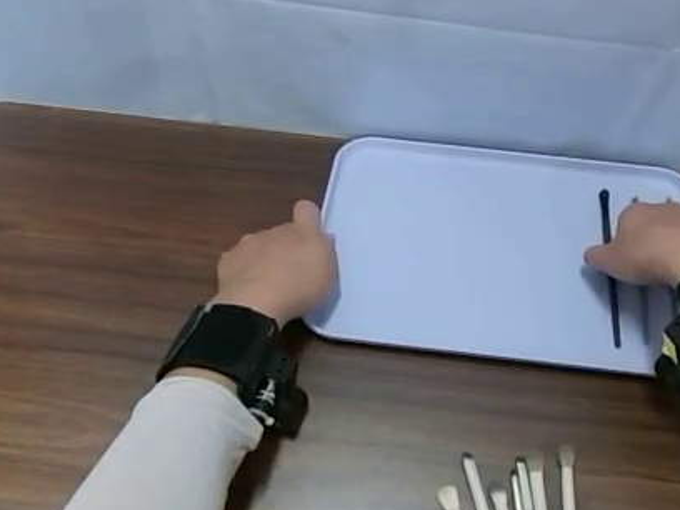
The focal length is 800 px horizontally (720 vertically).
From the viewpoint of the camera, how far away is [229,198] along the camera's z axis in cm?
68.7

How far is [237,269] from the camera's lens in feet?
1.856

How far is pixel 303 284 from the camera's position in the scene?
54.5cm

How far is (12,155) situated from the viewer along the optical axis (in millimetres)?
729

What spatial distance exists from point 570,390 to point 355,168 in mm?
276

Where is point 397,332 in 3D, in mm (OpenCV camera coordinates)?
(44, 63, 590)

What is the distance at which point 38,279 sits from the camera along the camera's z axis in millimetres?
641

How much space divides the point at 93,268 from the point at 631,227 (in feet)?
1.360

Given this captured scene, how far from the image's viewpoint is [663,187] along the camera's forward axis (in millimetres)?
661

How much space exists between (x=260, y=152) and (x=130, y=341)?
0.225 meters

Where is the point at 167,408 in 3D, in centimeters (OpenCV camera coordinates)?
(-9.3, 9.3, 44.3)

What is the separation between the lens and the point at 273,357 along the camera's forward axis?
503mm

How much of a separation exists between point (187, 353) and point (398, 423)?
165mm

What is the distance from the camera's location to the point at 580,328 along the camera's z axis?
583 millimetres

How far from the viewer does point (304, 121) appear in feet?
2.366

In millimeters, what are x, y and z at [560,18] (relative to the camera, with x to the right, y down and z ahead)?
(159, -190, 562)
